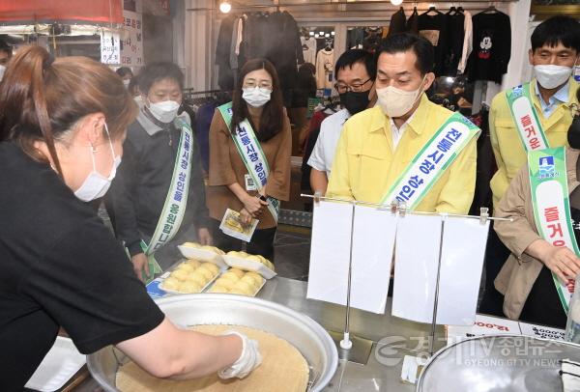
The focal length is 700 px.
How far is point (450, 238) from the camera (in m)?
1.664
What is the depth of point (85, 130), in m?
1.498
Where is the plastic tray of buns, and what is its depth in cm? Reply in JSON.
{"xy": [190, 277], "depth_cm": 205.1}
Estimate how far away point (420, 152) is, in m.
2.188
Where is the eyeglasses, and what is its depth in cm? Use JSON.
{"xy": [351, 87], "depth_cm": 291.2}
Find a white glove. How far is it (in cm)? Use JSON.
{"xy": [244, 358], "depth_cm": 158.8}
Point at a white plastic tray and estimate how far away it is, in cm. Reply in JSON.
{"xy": [182, 293], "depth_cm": 198.0}
